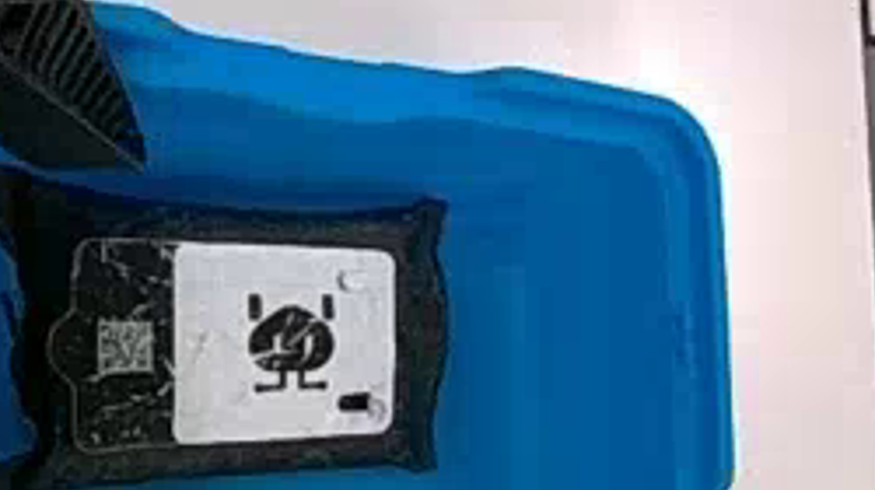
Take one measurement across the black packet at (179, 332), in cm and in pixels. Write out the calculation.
Physical span: about 12.2 cm
Opposite edges: (15, 332), (446, 332)
Span in the image = 446 - 15 = 431 px
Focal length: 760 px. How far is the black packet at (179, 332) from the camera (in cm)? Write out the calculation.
Distance = focal length * physical span / span in the image = 760 * 12.2 / 431 = 21.5 cm
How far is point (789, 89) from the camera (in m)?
0.35
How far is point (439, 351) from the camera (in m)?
0.24
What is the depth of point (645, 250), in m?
0.23
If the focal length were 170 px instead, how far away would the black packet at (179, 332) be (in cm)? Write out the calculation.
Distance = focal length * physical span / span in the image = 170 * 12.2 / 431 = 4.8 cm
